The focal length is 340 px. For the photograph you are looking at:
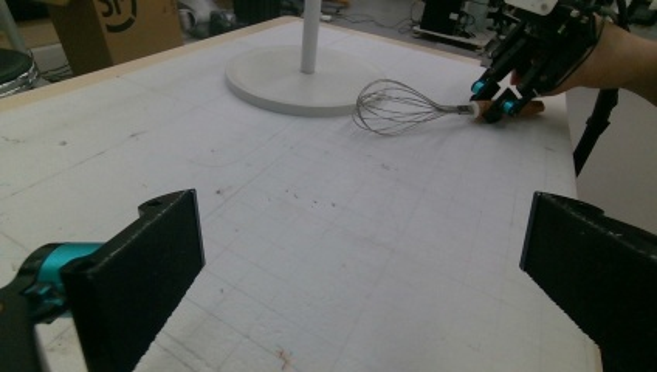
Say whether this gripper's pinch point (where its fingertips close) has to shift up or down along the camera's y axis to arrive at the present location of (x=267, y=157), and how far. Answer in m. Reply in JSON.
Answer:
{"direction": "up", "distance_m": 0.033}

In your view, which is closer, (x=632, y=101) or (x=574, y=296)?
(x=574, y=296)

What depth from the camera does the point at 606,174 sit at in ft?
5.093

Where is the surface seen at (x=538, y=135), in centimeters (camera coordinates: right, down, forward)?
(24.7, -6.0, 39.3)

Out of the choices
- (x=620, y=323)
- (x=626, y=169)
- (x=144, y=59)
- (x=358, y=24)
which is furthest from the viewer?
(x=358, y=24)

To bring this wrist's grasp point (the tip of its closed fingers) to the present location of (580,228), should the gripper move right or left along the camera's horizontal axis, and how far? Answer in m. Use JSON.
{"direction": "right", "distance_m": 0.045}

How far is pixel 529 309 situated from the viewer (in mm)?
206

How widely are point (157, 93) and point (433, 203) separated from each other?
1.048ft

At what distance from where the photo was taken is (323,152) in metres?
0.318

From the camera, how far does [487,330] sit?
19.2cm

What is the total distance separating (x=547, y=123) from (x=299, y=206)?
35.4 centimetres

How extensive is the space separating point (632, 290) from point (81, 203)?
29.0 centimetres

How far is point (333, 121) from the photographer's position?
366mm

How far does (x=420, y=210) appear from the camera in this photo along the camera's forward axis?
0.268 meters

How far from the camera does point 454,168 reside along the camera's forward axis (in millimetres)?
320

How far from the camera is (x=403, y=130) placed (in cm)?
36.6

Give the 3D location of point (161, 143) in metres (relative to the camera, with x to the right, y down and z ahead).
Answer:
(-0.151, -0.039, 0.304)

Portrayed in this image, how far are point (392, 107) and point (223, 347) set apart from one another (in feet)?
1.065

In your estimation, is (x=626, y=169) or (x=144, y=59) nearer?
(x=144, y=59)

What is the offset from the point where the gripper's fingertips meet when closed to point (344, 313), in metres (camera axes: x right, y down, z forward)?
(0.000, 0.065, 0.078)

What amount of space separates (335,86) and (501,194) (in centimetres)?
22.7

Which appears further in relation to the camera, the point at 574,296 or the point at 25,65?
the point at 25,65

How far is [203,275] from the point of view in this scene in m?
0.202

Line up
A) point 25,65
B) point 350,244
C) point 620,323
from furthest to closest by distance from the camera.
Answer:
point 25,65, point 350,244, point 620,323

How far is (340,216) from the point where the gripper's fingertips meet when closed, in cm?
14.1

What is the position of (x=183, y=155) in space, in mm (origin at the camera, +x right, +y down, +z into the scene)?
(-126, -27, 292)

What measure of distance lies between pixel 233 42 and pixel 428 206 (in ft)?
1.421
